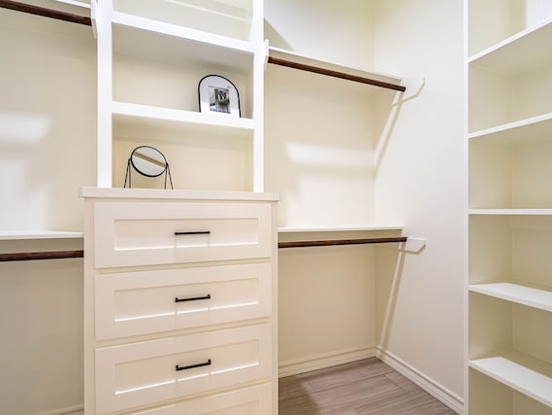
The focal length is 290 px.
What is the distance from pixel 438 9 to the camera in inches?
61.9

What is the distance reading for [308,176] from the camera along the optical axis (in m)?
1.87

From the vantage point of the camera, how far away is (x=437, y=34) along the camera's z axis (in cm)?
158

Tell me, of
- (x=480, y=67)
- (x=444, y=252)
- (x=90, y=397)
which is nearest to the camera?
(x=90, y=397)

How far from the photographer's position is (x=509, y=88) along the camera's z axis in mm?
1257

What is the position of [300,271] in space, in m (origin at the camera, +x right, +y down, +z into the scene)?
(0.15, 0.40, 1.84)

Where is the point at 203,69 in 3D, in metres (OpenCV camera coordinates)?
(-0.39, -0.74, 1.58)

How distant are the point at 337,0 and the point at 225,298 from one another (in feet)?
6.50

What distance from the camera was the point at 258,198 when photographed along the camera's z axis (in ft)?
4.00

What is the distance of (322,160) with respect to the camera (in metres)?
1.91

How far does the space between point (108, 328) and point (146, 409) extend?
1.08ft

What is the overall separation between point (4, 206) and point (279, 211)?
51.3 inches

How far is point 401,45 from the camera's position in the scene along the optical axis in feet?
5.98

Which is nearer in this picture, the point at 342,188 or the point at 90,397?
the point at 90,397

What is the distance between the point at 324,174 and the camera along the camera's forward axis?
6.28 ft

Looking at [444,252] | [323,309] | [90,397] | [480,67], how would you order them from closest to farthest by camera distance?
[90,397] → [480,67] → [444,252] → [323,309]

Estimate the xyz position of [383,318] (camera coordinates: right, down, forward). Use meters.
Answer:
(0.74, 0.75, 1.98)

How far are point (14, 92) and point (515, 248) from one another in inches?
90.0

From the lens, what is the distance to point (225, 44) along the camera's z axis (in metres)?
1.36

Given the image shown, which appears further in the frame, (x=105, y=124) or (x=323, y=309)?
(x=323, y=309)

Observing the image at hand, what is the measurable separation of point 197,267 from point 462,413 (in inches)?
57.7

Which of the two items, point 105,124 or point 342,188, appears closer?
point 105,124

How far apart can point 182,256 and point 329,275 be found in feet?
3.64
